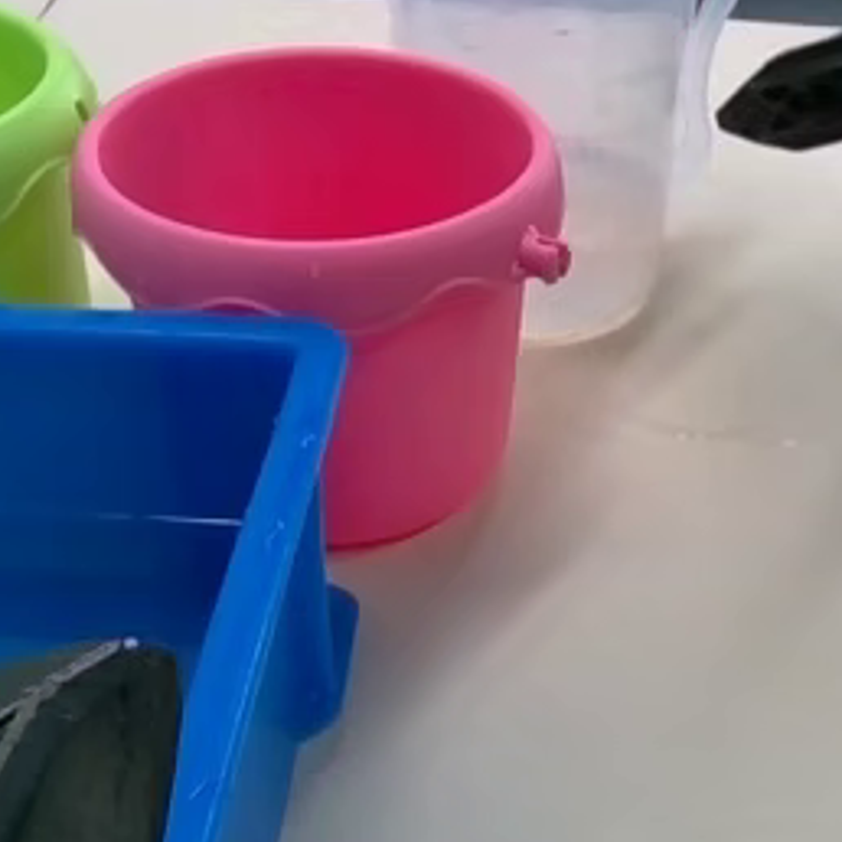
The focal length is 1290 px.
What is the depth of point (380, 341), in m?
0.276
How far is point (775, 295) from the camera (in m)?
0.444
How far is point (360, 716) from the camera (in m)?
0.294
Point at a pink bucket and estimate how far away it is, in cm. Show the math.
Position in the image: (367, 194)
Edge pixels: (213, 60), (508, 422)
Size in the image = √((508 − 213)² + (422 − 60)²) = 467 px
Actual size ≈ 12.2 cm
Depth = focal length × actual size ÷ size in the image = 1290 × 12.2 ÷ 467 = 33.7 cm
